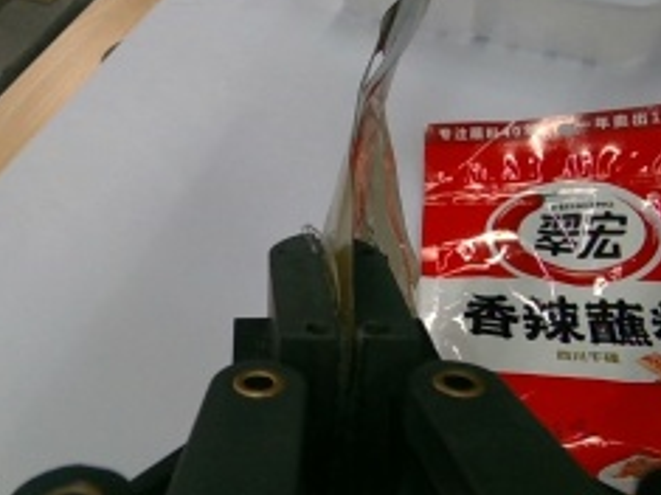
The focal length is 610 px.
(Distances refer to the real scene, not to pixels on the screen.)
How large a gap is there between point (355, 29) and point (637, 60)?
0.615 feet

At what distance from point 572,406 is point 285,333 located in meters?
0.233

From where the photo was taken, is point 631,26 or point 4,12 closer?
point 631,26

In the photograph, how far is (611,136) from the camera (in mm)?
361

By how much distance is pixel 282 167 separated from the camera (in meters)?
0.393

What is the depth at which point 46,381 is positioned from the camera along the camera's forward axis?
0.323 meters

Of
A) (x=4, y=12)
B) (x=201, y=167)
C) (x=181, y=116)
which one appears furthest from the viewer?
(x=4, y=12)

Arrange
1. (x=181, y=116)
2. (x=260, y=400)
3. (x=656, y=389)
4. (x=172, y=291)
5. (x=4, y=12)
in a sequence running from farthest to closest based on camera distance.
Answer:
1. (x=4, y=12)
2. (x=181, y=116)
3. (x=172, y=291)
4. (x=656, y=389)
5. (x=260, y=400)

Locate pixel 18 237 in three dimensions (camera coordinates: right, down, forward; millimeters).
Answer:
(-205, -7, 379)

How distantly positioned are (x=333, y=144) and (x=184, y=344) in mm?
162

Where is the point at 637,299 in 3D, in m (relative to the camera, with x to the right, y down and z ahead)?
(0.148, 0.025, 0.316)

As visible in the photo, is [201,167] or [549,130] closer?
[549,130]

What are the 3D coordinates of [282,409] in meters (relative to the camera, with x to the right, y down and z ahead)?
(-0.006, 0.018, 0.068)

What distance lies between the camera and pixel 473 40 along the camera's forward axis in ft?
1.454

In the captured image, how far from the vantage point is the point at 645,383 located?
28.5 centimetres

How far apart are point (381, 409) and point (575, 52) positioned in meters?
0.398

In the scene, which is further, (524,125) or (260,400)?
(524,125)

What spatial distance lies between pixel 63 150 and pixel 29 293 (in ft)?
0.386

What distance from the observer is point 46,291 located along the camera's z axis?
0.355 m

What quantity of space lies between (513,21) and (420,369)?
0.396m

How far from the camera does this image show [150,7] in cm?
53.7

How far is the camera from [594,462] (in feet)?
0.866

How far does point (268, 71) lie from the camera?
44.5 cm
